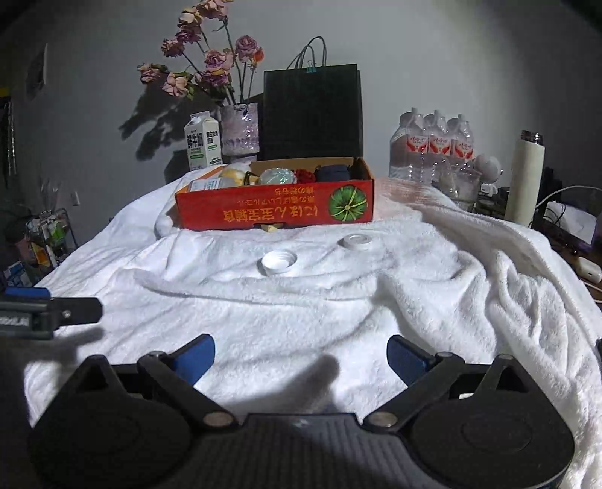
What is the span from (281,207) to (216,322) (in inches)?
8.71

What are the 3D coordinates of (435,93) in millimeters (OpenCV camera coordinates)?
(340, -457, 549)

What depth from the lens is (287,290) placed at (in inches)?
10.77

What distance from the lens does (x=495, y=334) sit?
0.672ft

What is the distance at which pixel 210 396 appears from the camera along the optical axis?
0.579 feet

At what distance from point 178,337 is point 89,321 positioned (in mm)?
89

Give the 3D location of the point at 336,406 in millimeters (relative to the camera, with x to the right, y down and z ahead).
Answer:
(23, 90, 170)

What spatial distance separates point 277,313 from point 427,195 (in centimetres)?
33.8

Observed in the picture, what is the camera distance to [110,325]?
246 mm

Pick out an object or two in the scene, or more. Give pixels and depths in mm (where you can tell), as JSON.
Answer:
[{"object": "red cardboard box", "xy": [274, 208], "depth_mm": 412}, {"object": "white flask", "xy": [525, 180], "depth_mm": 371}, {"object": "glass", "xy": [464, 188]}, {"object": "flat lid", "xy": [355, 240], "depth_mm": 360}, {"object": "upturned cap", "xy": [279, 261], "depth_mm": 327}]

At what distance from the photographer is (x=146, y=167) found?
95.1cm

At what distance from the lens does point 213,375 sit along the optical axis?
19.2cm

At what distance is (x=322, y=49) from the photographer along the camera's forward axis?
574mm

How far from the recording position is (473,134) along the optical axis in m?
0.565

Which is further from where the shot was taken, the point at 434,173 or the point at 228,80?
the point at 434,173

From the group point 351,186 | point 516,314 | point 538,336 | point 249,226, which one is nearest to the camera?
point 538,336

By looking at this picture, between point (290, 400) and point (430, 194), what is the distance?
15.66 inches

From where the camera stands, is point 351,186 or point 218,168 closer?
point 351,186
